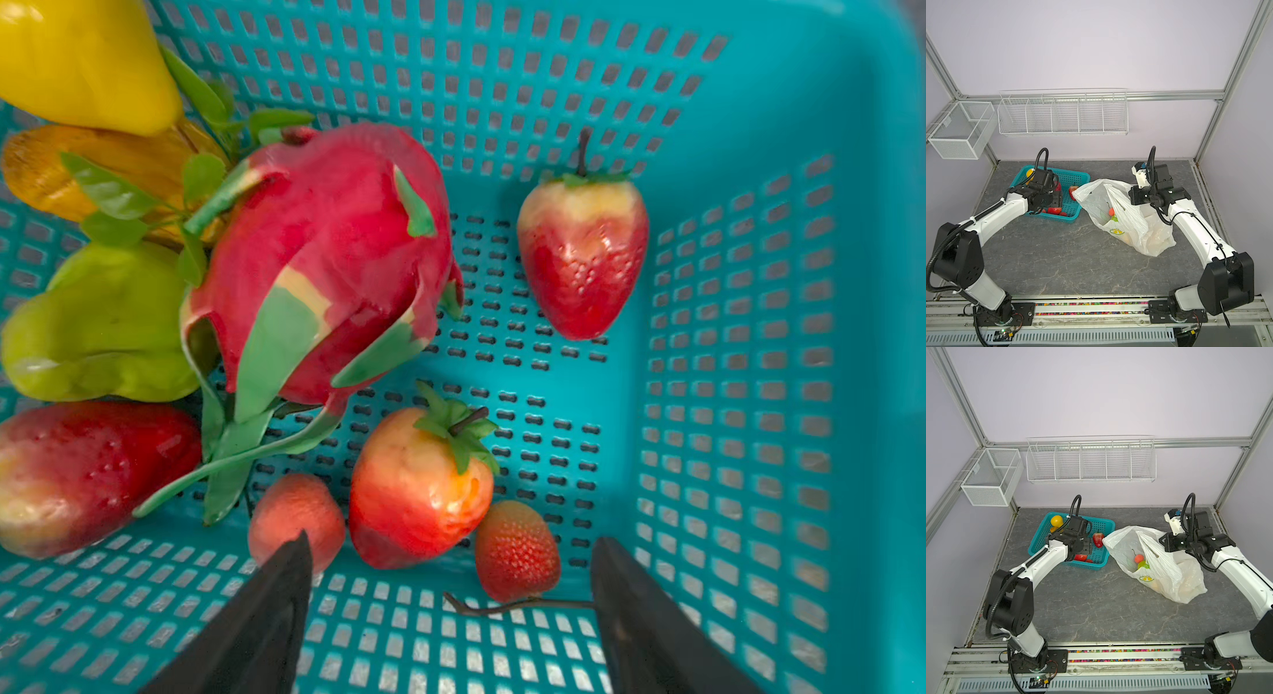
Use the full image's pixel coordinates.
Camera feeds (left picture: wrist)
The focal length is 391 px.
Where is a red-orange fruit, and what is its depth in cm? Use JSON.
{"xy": [420, 486], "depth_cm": 16.1}
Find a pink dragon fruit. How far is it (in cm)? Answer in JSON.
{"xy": [322, 257], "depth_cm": 12.4}
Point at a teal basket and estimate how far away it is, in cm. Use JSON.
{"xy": [750, 301], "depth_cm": 15.2}
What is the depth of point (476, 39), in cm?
15.1
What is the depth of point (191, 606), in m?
0.159
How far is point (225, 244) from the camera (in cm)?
13.8
